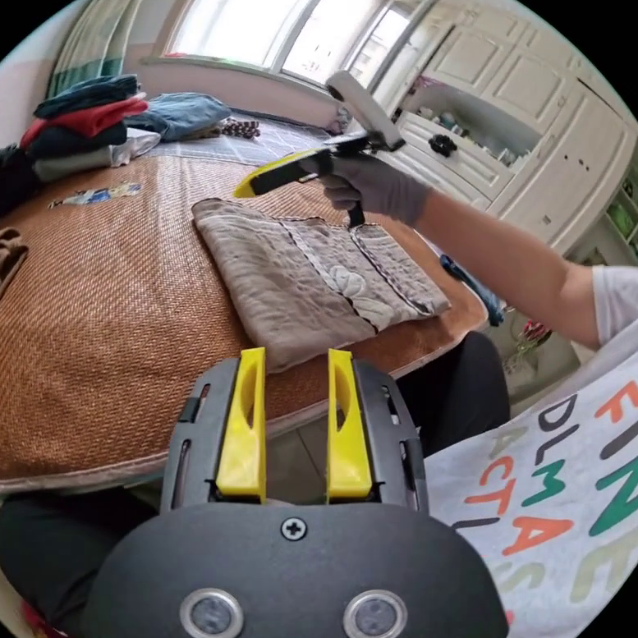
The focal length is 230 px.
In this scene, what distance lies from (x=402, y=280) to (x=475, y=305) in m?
0.590

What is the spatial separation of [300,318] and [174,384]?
20.6 cm

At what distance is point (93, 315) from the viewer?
21.8 cm

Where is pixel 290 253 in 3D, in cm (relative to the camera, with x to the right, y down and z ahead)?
(-6.0, -14.2, 48.7)

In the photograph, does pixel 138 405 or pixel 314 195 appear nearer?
pixel 138 405

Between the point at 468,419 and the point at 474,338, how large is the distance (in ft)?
0.977

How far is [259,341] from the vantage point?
0.309 m

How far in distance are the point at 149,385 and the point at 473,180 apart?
8.688 feet

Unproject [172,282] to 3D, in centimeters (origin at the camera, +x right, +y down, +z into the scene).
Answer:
(-22.5, -6.4, 31.3)

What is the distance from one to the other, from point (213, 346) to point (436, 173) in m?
2.655

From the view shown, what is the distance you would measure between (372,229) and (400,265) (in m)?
0.166

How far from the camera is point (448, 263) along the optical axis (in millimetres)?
1085

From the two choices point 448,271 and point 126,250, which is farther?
point 448,271

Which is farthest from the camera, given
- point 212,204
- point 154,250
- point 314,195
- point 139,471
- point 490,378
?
point 314,195

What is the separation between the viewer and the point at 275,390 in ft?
1.006

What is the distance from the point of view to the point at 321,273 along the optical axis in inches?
19.26

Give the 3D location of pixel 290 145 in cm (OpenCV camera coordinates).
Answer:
(-18.9, -135.8, 153.3)

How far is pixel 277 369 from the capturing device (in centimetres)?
31.4

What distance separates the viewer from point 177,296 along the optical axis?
0.995 feet

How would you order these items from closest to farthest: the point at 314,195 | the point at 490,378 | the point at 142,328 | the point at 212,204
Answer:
the point at 142,328, the point at 212,204, the point at 490,378, the point at 314,195

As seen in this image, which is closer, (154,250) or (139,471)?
(139,471)

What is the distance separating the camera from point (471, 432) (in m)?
0.475

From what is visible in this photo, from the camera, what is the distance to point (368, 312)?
47.0 cm
